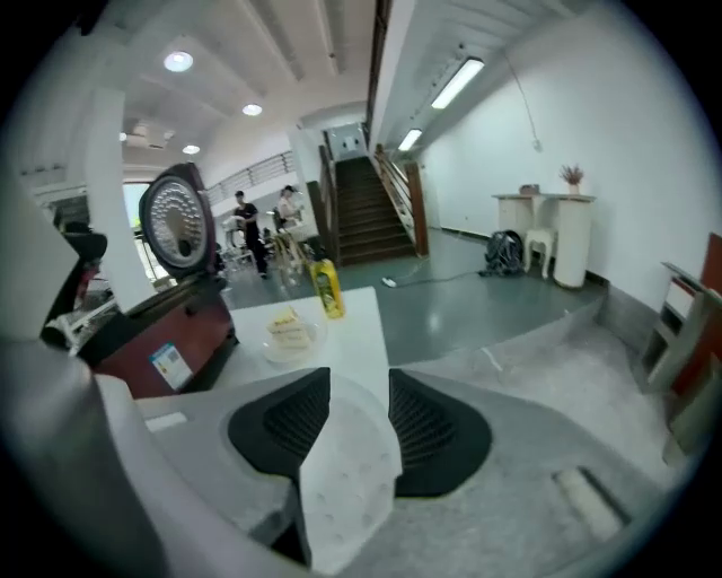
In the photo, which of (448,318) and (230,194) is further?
(230,194)

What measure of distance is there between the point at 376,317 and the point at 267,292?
7.800 feet

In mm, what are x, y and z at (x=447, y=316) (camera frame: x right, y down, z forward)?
(628, 229, 1098)

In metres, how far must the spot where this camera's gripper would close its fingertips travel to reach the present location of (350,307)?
0.36

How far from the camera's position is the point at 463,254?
207.5 cm

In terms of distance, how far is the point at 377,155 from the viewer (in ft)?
11.55

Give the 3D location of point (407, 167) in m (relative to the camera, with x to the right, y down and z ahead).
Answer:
(0.668, -1.535, 1.950)

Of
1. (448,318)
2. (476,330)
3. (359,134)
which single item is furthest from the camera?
(359,134)

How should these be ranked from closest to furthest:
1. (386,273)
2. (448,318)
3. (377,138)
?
(448,318), (386,273), (377,138)

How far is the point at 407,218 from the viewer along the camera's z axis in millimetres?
2828

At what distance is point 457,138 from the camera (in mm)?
2207

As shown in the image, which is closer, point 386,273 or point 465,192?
point 386,273

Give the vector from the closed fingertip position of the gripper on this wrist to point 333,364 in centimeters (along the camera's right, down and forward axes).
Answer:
(-3.7, 9.3, 18.6)

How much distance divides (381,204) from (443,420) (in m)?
3.60

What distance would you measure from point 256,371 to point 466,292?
4.931 feet

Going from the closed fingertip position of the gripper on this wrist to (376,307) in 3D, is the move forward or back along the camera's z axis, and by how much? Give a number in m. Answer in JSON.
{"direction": "forward", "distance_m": 0.338}

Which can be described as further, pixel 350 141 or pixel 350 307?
pixel 350 141

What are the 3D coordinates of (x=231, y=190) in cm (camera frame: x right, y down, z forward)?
(-443.4, -331.6, 478.2)

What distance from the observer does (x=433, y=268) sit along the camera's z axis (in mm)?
1882

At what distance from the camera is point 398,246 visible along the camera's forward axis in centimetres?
259.2

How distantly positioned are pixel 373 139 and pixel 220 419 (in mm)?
4734

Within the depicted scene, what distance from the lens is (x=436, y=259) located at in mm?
2142

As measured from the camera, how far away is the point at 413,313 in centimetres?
121.9

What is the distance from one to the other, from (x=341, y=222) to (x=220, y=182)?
5368mm

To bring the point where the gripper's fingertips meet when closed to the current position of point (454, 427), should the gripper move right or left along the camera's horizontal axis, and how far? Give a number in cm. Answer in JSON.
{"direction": "right", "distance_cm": 4.3}

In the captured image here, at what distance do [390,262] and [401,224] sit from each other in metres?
0.93

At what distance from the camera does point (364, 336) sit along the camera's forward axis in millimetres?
347
